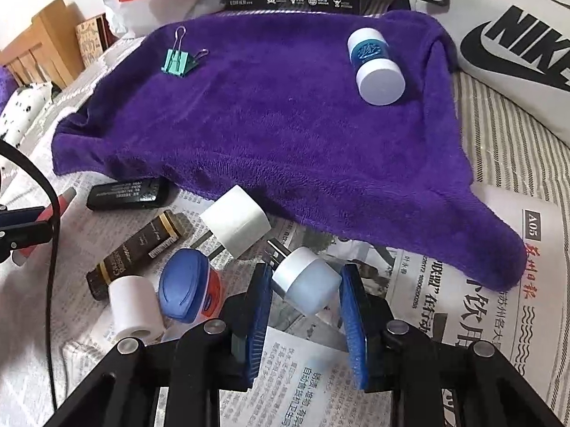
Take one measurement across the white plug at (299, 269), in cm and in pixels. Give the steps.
Actual size: about 2.1 cm
Edges: (278, 294), (314, 253)
Size in the image = sqrt((314 - 278)^2 + (294 - 253)^2) = 55 px
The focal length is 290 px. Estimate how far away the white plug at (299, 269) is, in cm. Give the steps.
Distance from the camera = focal length * actual size / size in the image = 290 * 2.1 / 55 = 11.1 cm
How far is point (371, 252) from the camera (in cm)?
15.6
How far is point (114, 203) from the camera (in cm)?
18.1
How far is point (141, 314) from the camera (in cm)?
12.1
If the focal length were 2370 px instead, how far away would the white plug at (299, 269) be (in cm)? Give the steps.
Distance from the camera = focal length * actual size / size in the image = 2370 * 2.1 / 55 = 90.5 cm
